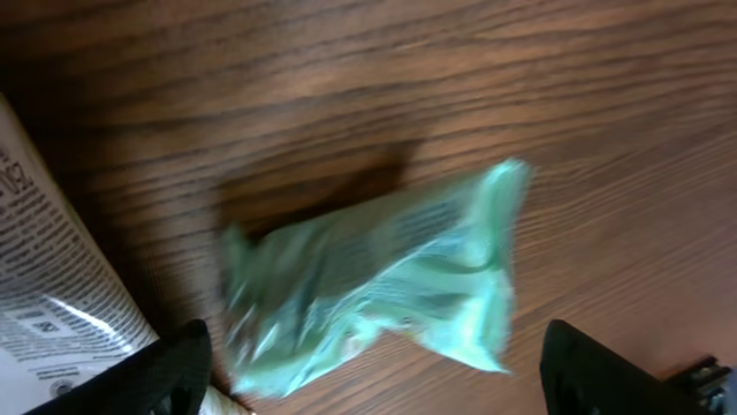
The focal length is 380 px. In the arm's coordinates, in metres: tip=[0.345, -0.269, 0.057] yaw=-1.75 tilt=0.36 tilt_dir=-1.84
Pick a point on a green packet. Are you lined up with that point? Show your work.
Green packet: at (395, 265)
Where the gripper would land: (334, 272)
Offset right in the image ≈ 0.017 m
Offset up in the image ≈ 0.005 m
Image right, in the arm's axes = (cos(yaw), sin(yaw)) = (cos(-1.75), sin(-1.75)) = (-0.178, -0.984)
Image up, in the arm's axes = (-sin(yaw), cos(yaw)) = (0.984, -0.178)
Move = offset right · image right + offset up · image up = 0.017 · (-0.178, -0.984) + 0.005 · (0.984, -0.178) = (0.002, -0.018) m
New position = tip + move = (0.345, -0.269) + (0.002, -0.018) = (0.347, -0.287) m
Length of the move = √(0.002² + (-0.018)²) = 0.018 m
Lined up (within 0.02 m)? 0.018 < 0.02, so yes
